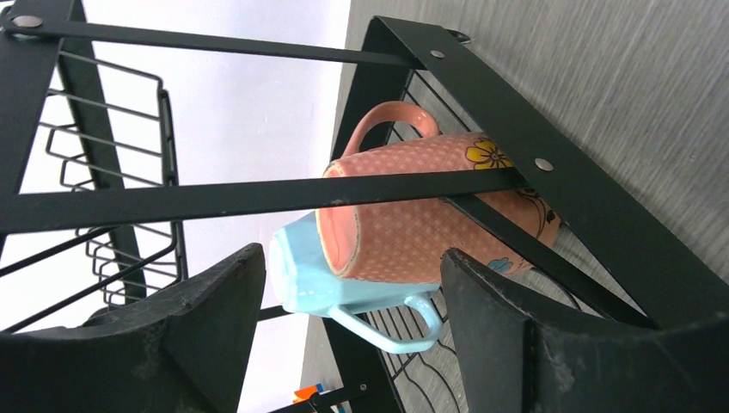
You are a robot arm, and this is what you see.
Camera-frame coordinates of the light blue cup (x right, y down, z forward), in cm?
-3.0, 5.1, 23.5

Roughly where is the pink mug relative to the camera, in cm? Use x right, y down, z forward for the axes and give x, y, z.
1.1, 1.2, 15.3

